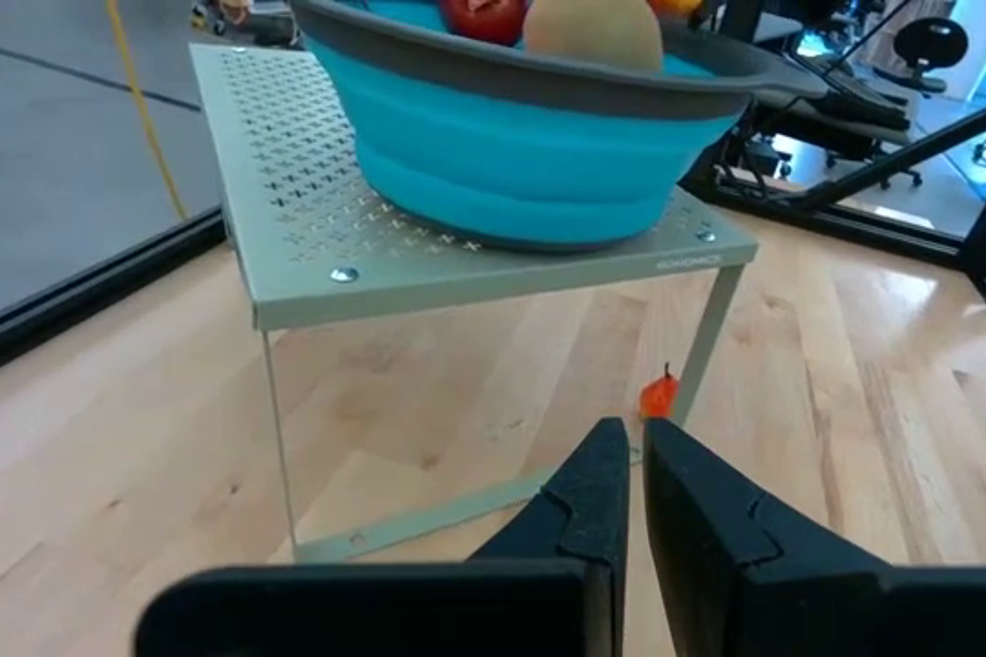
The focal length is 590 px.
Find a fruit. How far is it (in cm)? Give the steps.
Location: (590, 30)
Opposite edges: (524, 36), (660, 36)
Apparent span = 660 − 524 = 136 px
True span ≈ 5.1 cm
Distance = focal length × true span ÷ apparent span = 590 × 5.1 ÷ 136 = 22.1 cm
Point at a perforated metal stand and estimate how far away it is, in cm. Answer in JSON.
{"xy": [342, 261], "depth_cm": 21.4}
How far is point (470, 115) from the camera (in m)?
0.182
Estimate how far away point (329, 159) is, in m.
0.283
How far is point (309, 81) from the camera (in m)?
0.378
